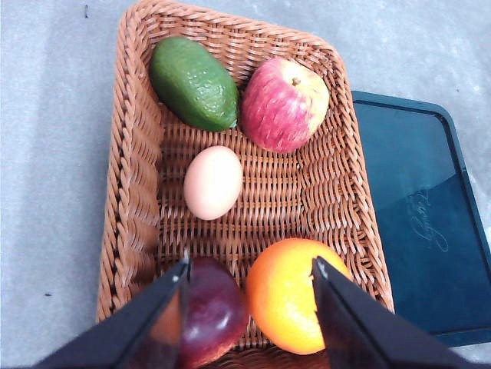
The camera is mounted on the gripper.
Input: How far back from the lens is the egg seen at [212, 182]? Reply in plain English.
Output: Judging by eye, the egg seen at [212, 182] is 256 millimeters from the camera.
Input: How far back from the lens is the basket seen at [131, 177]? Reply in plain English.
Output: Judging by eye, the basket seen at [131, 177] is 228 millimeters from the camera.
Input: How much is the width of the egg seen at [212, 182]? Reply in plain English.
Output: The physical width of the egg seen at [212, 182] comes out to 45 millimeters.
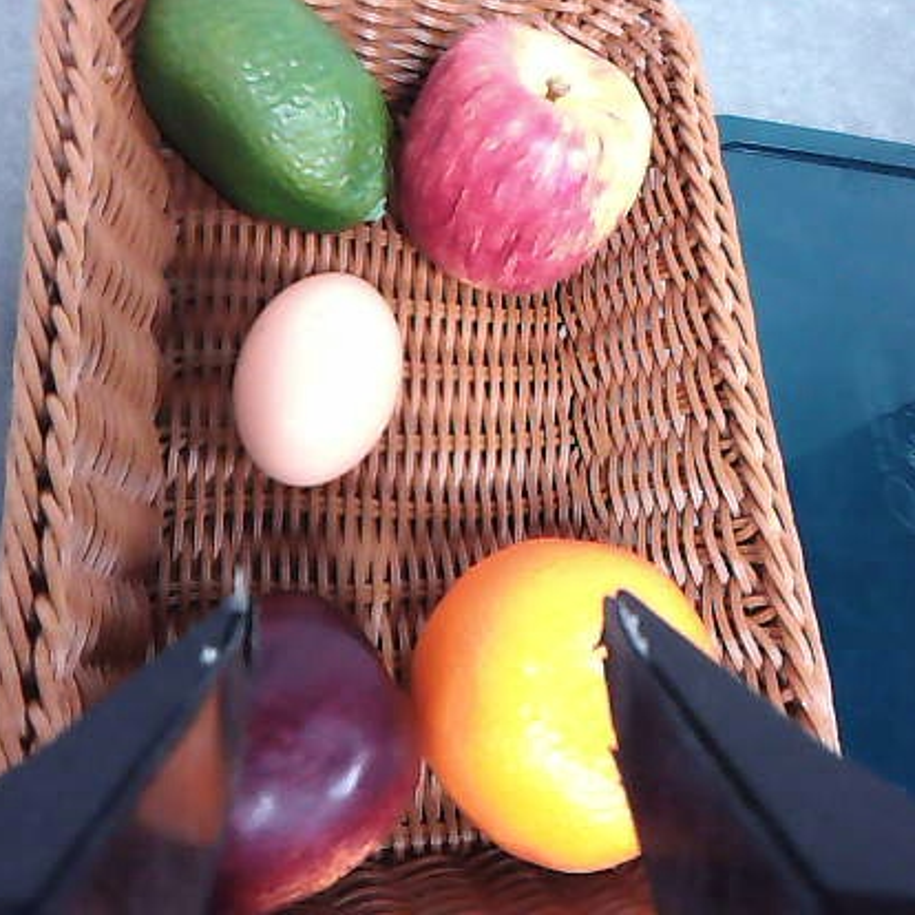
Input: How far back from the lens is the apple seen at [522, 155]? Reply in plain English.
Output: Judging by eye, the apple seen at [522, 155] is 270 millimeters from the camera.
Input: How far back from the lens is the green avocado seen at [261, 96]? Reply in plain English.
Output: Judging by eye, the green avocado seen at [261, 96] is 268 millimeters from the camera.
